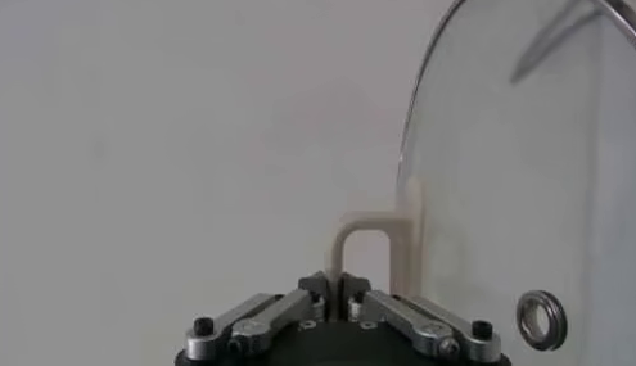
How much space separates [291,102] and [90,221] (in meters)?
0.31

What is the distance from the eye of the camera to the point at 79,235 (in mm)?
551

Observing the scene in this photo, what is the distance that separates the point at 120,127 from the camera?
1.779ft

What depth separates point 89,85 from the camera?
21.31 inches

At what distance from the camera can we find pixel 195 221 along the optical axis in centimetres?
54.5

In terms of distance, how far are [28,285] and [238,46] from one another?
424mm

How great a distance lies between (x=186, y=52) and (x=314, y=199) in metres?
0.25

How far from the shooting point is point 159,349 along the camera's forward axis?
1.818ft

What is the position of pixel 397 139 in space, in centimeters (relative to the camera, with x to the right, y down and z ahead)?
(9.8, -5.4, 52.8)

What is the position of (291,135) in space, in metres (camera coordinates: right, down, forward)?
(-0.034, -0.060, 0.533)

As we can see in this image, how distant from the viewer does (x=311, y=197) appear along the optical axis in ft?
1.76

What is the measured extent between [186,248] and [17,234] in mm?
234

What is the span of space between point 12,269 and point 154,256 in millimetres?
199

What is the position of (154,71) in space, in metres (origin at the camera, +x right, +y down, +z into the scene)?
(-0.209, -0.143, 0.534)

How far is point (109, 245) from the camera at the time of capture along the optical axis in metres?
0.55

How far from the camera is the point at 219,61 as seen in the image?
529 mm

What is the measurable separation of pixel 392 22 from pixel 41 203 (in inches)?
20.18

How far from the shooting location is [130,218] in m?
0.55
